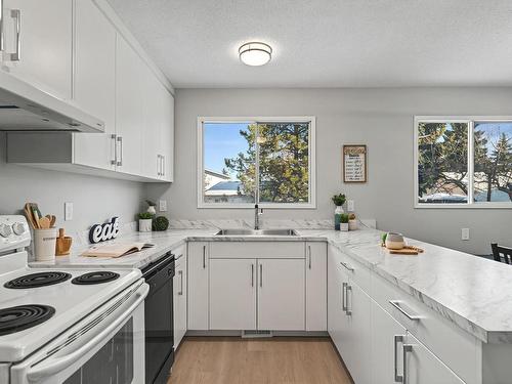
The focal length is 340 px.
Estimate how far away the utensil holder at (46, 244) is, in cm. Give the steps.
Endpoints: (45, 228), (45, 261)
Actual size ≈ 16.2 cm
Apparent size = 261 - 228 = 33 px
Distance = focal length × actual size / apparent size = 340 × 16.2 / 33 = 166.9 cm
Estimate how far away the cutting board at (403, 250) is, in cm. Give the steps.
Endpoints: (384, 248), (423, 249)
Actual size ≈ 21.8 cm
Apparent size = √((423 - 384)² + (249 - 248)²) = 39 px
Distance = focal length × actual size / apparent size = 340 × 21.8 / 39 = 190.1 cm
